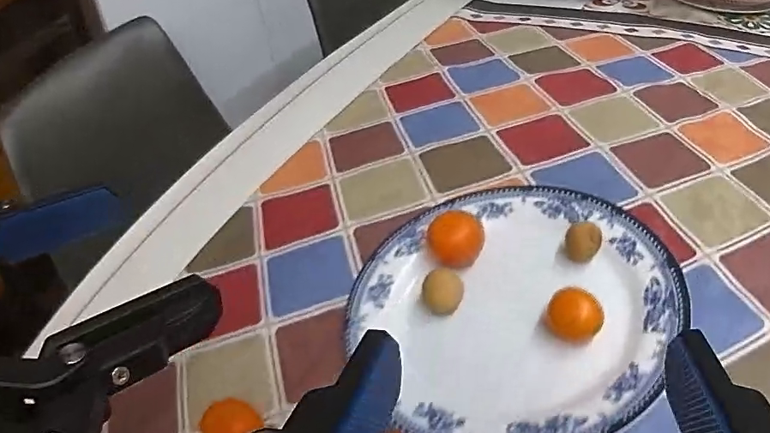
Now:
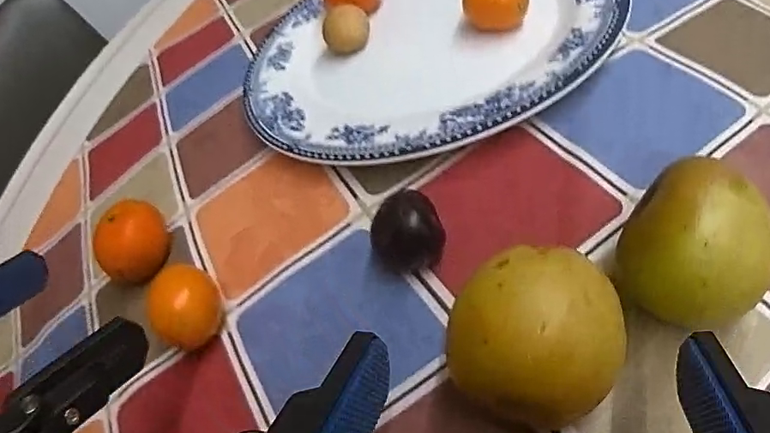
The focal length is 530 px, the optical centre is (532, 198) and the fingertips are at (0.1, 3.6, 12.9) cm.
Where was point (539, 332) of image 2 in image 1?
out of view
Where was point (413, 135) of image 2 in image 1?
out of view
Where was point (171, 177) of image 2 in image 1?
[269, 370]
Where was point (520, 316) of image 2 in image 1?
out of view
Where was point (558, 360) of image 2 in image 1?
out of view
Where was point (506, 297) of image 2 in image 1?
out of view
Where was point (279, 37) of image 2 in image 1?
[382, 264]
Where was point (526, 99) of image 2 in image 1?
out of view
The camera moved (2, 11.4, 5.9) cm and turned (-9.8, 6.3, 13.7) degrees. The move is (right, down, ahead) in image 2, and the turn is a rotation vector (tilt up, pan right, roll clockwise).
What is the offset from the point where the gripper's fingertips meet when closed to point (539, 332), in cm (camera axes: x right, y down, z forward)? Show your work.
Match in image 1: out of view, so can't triangulate
Estimated depth: about 11.9 cm
Right of the camera = (x - centre x) * depth / focal length = (539 - 532) * 11.9 / 530 = 0.2 cm
Down from the camera = (y - centre y) * depth / focal length = (332 - 198) * 11.9 / 530 = 3.0 cm
From the fingertips = (right, down, depth) - fingertips = (0.2, 3.0, 11.9) - (0.1, 3.6, 12.9) = (0.1, -0.6, -1.0) cm
Would closing now pinch that exact spot? yes
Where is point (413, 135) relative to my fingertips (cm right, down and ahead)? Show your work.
Match in image 1: out of view, so can't triangulate
Estimated depth: about 21.3 cm
Right of the camera = (x - centre x) * depth / focal length = (413 - 532) * 21.3 / 530 = -4.8 cm
Down from the camera = (y - centre y) * depth / focal length = (135 - 198) * 21.3 / 530 = -2.5 cm
From the fingertips = (right, down, depth) - fingertips = (-4.8, -2.5, 21.3) - (0.1, 3.6, 12.9) = (-4.9, -6.1, 8.4) cm
Would closing now pinch that exact spot? no
